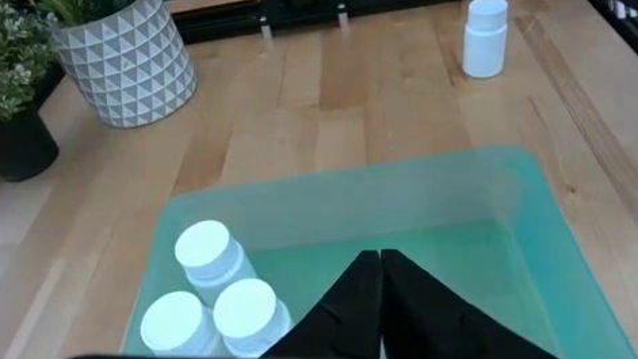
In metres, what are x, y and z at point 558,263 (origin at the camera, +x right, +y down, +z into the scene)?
(0.146, 0.051, 0.263)

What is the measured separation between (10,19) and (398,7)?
1.503ft

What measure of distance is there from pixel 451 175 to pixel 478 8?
217 millimetres

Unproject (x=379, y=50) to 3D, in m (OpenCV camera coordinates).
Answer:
(0.076, -0.160, 0.551)

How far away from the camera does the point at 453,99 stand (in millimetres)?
454

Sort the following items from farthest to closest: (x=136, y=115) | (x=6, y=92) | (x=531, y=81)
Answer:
(x=136, y=115) > (x=531, y=81) > (x=6, y=92)

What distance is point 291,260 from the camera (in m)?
0.34

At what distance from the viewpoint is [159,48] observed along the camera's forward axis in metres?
0.49

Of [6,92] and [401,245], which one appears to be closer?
[401,245]

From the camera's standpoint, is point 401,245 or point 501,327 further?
point 401,245

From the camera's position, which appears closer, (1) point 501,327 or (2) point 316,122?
(1) point 501,327

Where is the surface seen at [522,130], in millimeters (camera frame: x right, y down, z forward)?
(187, -45, 402)

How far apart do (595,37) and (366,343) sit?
55.8cm

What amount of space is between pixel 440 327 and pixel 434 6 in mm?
623

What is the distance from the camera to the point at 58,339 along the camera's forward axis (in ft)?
1.08

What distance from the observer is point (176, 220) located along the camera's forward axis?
1.016 ft

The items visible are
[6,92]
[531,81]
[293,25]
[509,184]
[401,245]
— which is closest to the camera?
[509,184]

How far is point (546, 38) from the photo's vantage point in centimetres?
50.7

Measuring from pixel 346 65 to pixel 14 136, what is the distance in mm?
369

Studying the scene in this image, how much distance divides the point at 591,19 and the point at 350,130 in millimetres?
332

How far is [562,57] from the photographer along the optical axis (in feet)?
1.55

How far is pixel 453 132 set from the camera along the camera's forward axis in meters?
0.42

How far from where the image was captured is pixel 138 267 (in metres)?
0.37
